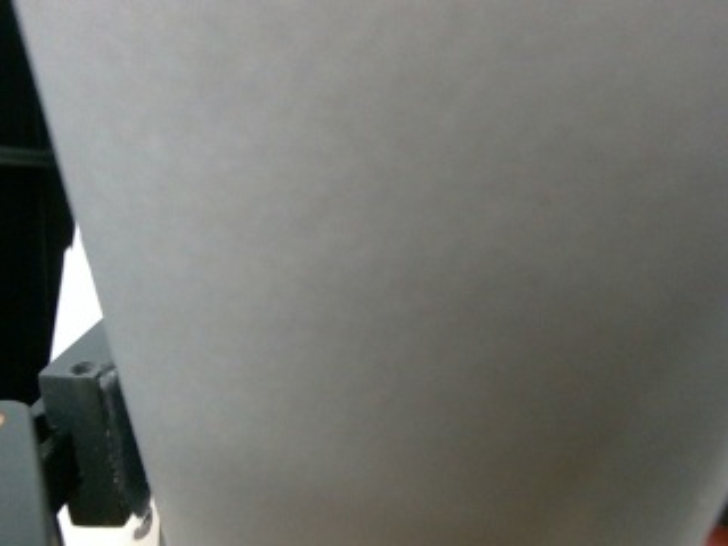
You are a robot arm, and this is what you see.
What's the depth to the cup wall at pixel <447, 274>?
Depth: 44 mm.
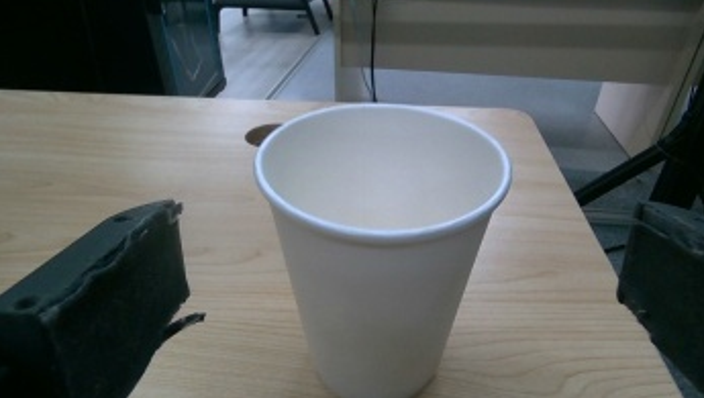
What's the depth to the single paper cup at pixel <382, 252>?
Depth: 125 mm.
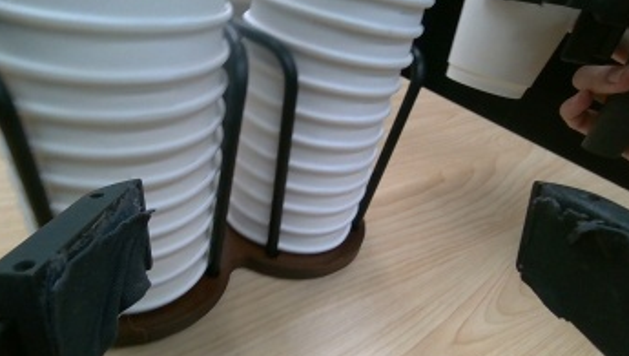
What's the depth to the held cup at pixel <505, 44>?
Depth: 275 mm.
